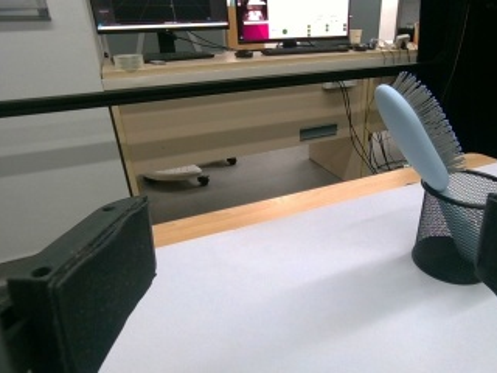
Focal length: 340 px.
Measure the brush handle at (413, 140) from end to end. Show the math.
True size ≈ 11.5 cm
Endpoints: (380, 85), (443, 191)
Apparent size = sqrt((443 - 380)^2 + (191 - 85)^2) = 123 px
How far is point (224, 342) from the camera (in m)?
0.298
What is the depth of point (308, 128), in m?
1.658
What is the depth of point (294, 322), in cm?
31.6
